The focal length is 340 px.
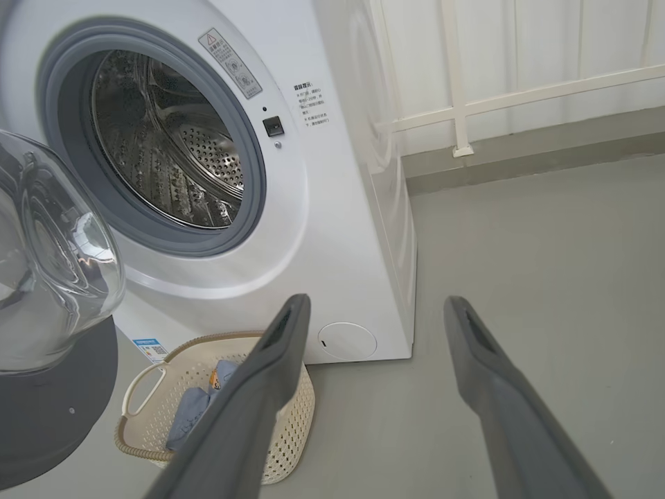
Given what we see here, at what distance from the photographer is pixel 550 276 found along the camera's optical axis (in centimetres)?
66.1

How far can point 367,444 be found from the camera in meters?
0.51

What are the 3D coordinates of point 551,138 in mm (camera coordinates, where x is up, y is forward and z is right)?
(369, 1061, 727)

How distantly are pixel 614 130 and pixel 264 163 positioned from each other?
1.13 meters

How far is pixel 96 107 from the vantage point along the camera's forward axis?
55.0 centimetres

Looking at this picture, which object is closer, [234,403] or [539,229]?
[234,403]

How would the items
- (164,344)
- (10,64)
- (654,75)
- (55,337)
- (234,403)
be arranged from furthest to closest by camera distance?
(654,75) → (164,344) → (10,64) → (55,337) → (234,403)

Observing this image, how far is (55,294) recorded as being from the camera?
0.39m

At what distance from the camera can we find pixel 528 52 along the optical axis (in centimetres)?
98.0

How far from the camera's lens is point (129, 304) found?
0.66m

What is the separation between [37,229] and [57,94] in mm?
200

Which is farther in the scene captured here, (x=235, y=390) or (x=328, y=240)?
(x=328, y=240)

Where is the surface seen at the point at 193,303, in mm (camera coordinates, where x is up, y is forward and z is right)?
(-95, 622, -240)

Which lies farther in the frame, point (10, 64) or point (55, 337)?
point (10, 64)

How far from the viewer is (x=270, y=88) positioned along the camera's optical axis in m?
0.40

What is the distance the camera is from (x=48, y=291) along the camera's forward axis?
0.38m

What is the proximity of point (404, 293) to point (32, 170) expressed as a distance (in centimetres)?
51.8

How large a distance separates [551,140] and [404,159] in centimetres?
49.7

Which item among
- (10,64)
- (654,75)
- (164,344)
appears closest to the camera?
(10,64)

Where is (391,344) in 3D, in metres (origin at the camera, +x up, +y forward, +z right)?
(-0.161, 0.574, 0.102)

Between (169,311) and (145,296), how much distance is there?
4.9cm

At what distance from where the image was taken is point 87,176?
0.55 metres

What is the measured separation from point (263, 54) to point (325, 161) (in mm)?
129
